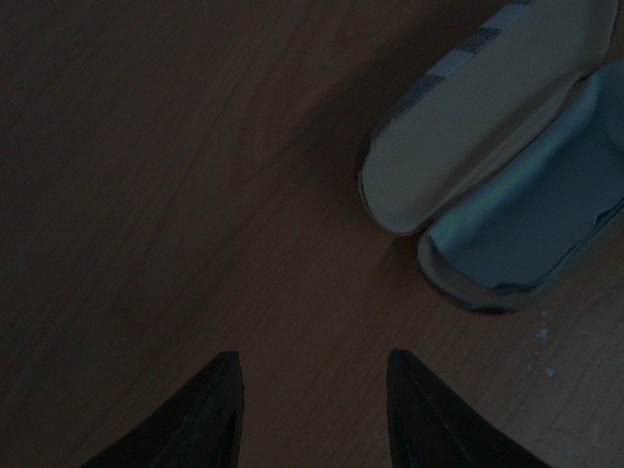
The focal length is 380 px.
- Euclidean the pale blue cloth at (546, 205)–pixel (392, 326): 87 millimetres
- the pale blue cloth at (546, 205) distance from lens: 163 millimetres
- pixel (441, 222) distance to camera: 175 millimetres
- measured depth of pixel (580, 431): 171 millimetres
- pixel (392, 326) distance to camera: 184 millimetres
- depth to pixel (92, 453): 178 millimetres
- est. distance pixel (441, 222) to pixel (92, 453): 196 millimetres
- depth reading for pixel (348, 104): 207 millimetres
